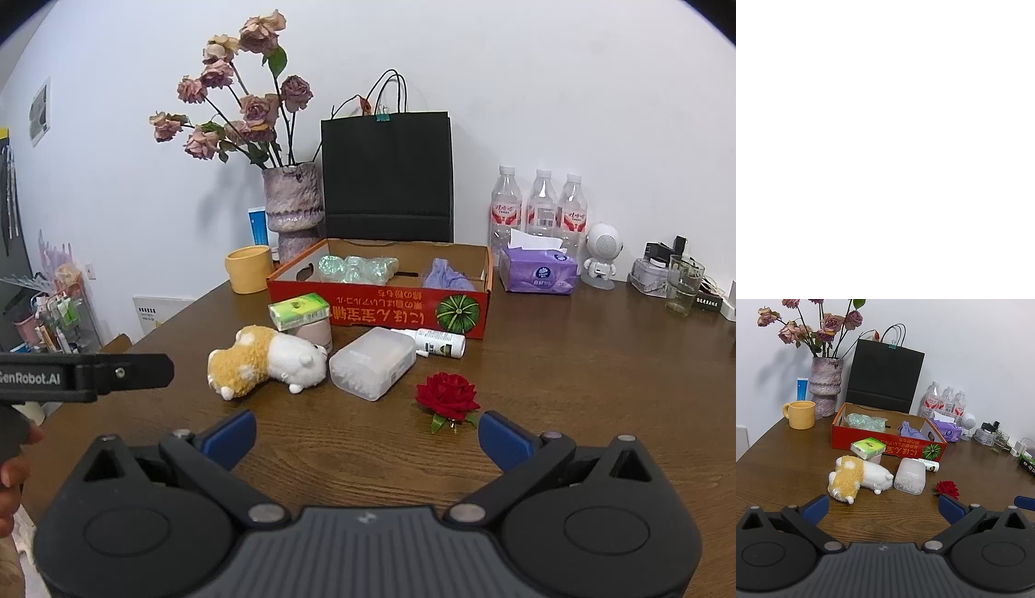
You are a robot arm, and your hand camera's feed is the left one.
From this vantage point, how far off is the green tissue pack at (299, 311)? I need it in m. 0.403
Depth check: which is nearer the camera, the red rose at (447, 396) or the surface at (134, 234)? red rose at (447, 396)
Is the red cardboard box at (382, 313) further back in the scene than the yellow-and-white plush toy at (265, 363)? yes
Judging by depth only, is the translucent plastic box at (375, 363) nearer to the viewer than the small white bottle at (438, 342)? yes
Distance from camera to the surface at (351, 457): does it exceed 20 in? no
